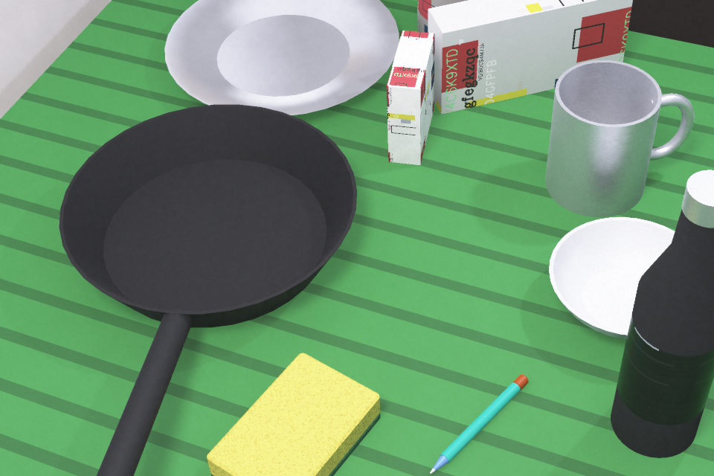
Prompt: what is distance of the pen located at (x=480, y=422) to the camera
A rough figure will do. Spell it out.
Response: Eight hundred twelve millimetres.

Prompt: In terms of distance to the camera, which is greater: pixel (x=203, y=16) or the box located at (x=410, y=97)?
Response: Pixel (x=203, y=16).

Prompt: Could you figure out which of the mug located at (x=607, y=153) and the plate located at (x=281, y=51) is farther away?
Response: The plate.

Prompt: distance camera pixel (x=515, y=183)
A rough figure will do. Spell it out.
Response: Nine hundred ninety millimetres.

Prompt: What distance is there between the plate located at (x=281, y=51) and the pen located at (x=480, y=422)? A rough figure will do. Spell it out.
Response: Four hundred seventy-one millimetres.

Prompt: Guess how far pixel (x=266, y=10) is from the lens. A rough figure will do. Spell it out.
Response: One thousand one hundred sixty-nine millimetres.

